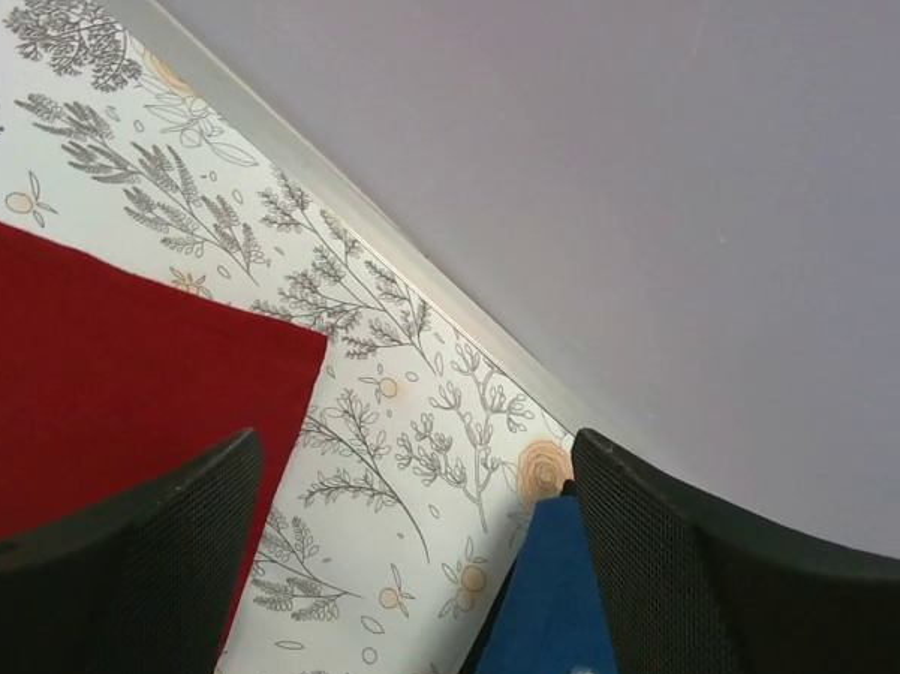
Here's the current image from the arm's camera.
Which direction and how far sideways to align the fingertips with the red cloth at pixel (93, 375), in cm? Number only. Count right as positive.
-11.7
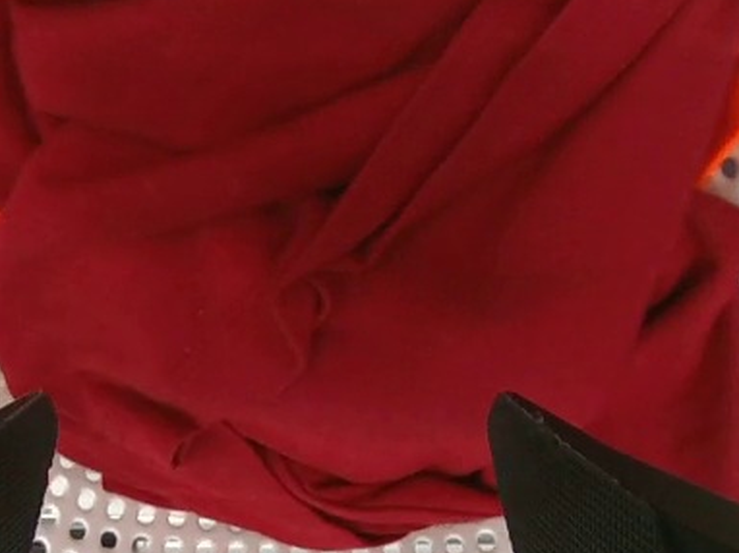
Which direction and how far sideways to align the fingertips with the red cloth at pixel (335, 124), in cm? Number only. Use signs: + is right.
1.4
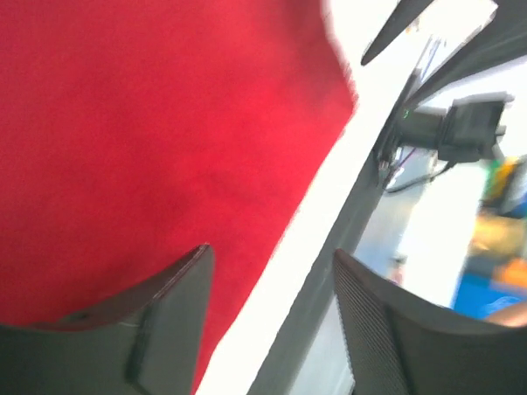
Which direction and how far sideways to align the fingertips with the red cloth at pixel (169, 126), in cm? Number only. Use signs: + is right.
-4.7
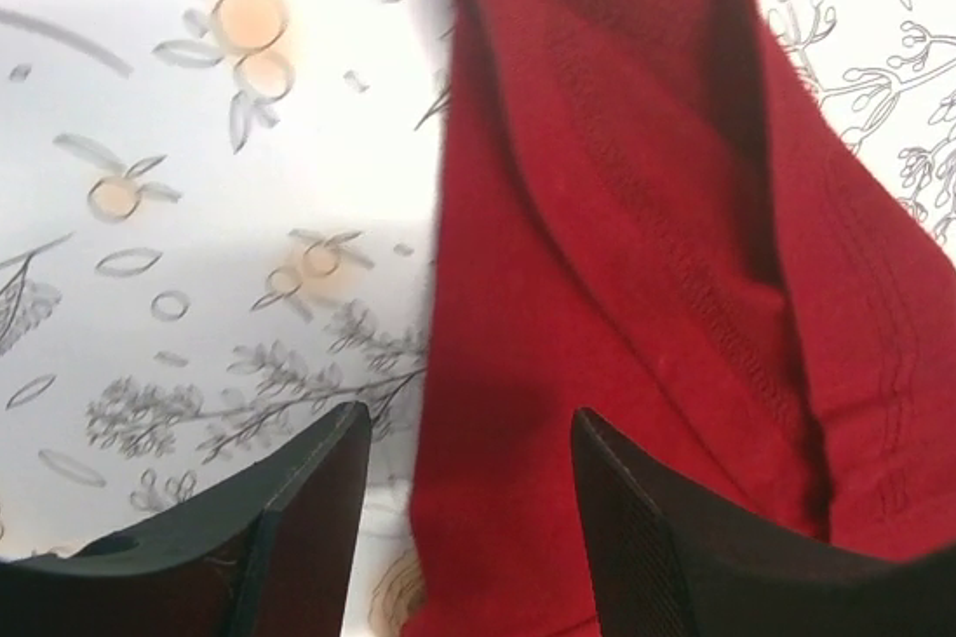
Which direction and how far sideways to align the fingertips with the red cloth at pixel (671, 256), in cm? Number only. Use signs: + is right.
4.4
